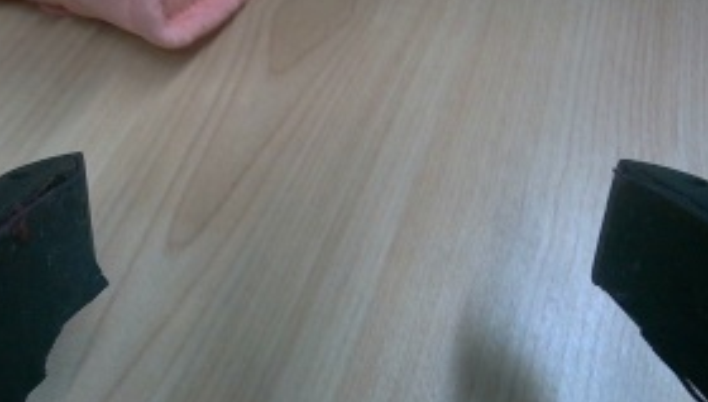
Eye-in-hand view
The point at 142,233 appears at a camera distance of 128 millimetres.
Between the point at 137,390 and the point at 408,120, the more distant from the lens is the point at 408,120.
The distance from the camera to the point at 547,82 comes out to 158 millimetres.
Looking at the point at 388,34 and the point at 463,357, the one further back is the point at 388,34.
